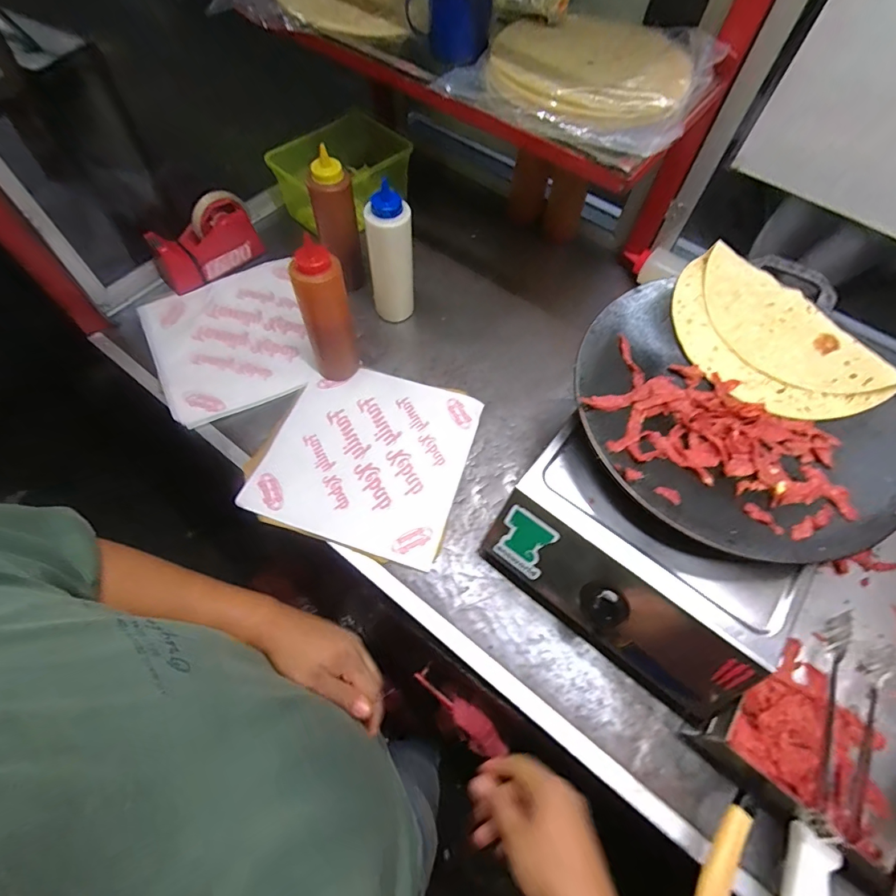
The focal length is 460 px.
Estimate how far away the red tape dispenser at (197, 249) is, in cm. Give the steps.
Edge pixels: (156, 264), (250, 218)
True size ≈ 16.3 cm
Size in pixels = √((250 - 156)² + (264 - 218)²) = 105 px
Distance = focal length · true size / size in pixels = 460 · 16.3 / 105 = 71.4 cm
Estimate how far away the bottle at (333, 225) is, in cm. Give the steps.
Edge pixels: (323, 142), (348, 289)
True size ≈ 21.6 cm
Size in pixels = √((348 - 323)² + (289 - 142)²) = 149 px
Distance = focal length · true size / size in pixels = 460 · 21.6 / 149 = 66.7 cm
